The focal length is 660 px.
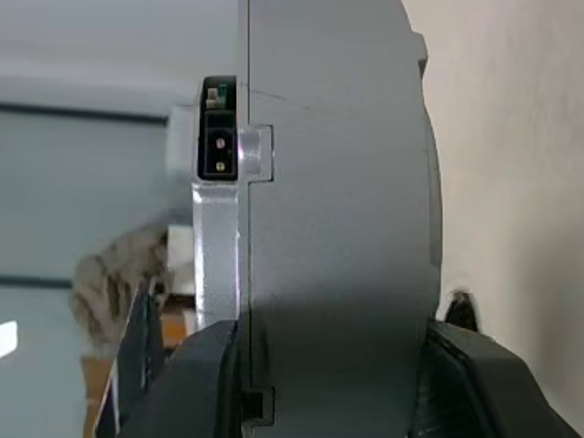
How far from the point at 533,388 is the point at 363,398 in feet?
0.086

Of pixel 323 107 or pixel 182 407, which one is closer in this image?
pixel 182 407

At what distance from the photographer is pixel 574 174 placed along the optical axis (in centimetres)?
24.5

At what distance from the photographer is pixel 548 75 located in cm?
26.6

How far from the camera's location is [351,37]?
10.4cm

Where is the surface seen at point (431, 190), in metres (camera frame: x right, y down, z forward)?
(0.019, -0.004, 0.093)

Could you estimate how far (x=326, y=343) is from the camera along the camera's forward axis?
0.297ft

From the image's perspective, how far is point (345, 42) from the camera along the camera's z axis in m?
0.103

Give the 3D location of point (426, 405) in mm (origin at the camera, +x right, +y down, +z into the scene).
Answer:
(19, 26, 89)

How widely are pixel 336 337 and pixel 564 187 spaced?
18.9 centimetres

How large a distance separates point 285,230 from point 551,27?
217 millimetres

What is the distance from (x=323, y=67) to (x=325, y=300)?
0.035 meters

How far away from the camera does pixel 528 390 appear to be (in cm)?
7.4

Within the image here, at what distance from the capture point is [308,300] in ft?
0.294

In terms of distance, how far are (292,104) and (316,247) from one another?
0.022 m

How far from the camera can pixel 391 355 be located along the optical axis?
0.300ft

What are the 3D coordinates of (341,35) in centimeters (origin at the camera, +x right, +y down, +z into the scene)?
(0.8, -2.8, 10.4)

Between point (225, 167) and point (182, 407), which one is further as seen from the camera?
point (225, 167)

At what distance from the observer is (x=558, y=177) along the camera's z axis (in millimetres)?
256

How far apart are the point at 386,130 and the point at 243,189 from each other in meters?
0.022
